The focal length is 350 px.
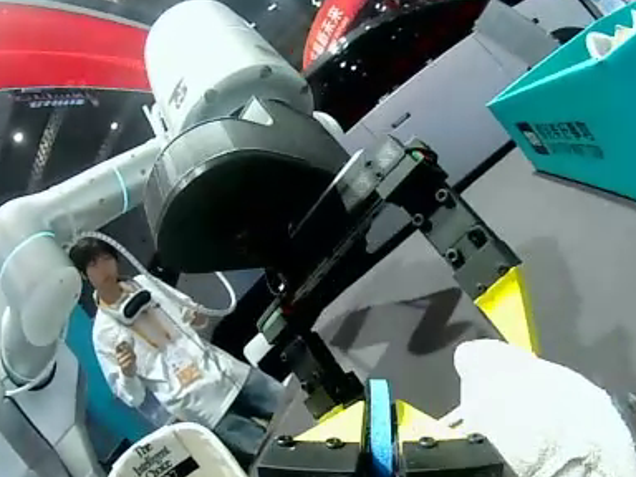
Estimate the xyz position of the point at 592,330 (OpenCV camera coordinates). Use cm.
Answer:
(18.3, 5.9, 17.8)

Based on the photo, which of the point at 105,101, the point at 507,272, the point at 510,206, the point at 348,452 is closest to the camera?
the point at 348,452

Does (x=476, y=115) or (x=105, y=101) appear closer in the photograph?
(x=476, y=115)

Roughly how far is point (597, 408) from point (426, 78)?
252.2 cm

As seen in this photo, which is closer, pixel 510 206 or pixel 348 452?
pixel 348 452

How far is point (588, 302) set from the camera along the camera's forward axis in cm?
20.2

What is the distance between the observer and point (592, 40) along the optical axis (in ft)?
1.143

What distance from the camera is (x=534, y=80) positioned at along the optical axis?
46.2 centimetres

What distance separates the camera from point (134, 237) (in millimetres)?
3574

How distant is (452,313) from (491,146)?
89.37 inches

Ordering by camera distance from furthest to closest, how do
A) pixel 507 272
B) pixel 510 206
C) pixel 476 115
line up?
1. pixel 476 115
2. pixel 510 206
3. pixel 507 272

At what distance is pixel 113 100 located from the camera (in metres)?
4.515

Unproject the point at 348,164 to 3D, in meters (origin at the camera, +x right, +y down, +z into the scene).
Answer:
(0.013, -0.032, 0.150)

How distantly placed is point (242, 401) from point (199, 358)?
0.258m

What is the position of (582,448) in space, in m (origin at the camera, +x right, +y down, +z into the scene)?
(0.064, 0.051, 0.057)

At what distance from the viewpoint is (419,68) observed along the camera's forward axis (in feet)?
7.574

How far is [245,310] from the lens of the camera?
269.5 centimetres

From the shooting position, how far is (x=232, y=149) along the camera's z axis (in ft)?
0.399

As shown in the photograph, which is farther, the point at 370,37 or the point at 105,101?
the point at 105,101

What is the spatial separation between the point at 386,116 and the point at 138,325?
6.517ft

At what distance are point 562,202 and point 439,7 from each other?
7.870 feet

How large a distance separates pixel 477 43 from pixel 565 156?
2336 mm

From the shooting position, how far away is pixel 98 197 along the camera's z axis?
497mm
